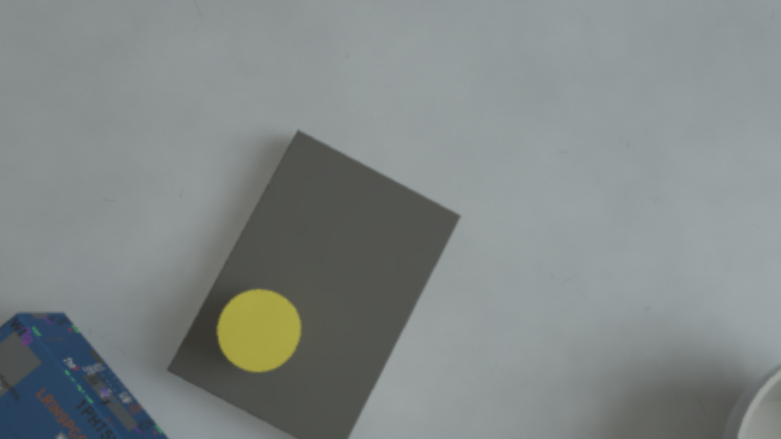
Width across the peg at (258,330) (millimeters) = 31mm
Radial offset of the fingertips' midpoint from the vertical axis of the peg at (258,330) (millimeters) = 43mm
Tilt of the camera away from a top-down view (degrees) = 10°
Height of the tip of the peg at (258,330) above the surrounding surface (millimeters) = 22mm
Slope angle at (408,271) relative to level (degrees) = 0°
